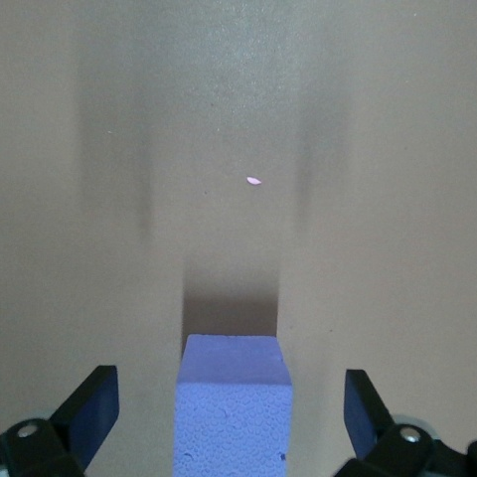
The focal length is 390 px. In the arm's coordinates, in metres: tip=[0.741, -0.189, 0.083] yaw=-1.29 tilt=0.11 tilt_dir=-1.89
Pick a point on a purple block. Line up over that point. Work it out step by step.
Purple block: pixel (235, 390)
Spot straight below the gripper: (228, 318)
Error right in the image ≈ 0.002 m
Error up in the image ≈ -0.016 m
Image right, in the arm's axes = (cos(yaw), sin(yaw)) = (cos(-1.29), sin(-1.29)) = (0.277, -0.961)
Image up, in the arm's axes = (-sin(yaw), cos(yaw)) = (0.961, 0.277)
Move = error right * image right + error up * image up = 0.002 * (0.277, -0.961) + (-0.016) * (0.961, 0.277) = (-0.015, -0.006) m
Goal = tip + move = (0.741, -0.189) + (-0.015, -0.006) = (0.726, -0.195) m
Distance to move = sqrt((-0.015)^2 + (-0.006)^2) = 0.016 m
Already lined up (within 0.02 m)? 0.016 < 0.02, so yes
